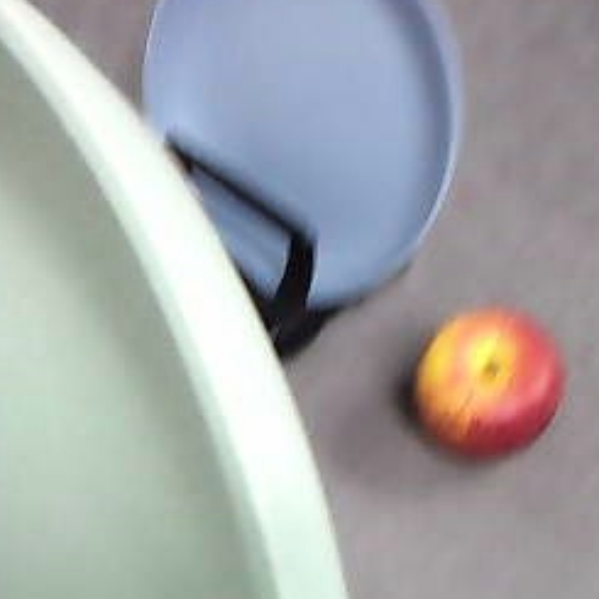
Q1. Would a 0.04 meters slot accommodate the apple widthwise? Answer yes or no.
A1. No

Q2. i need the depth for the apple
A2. Its depth is about 0.521 meters.

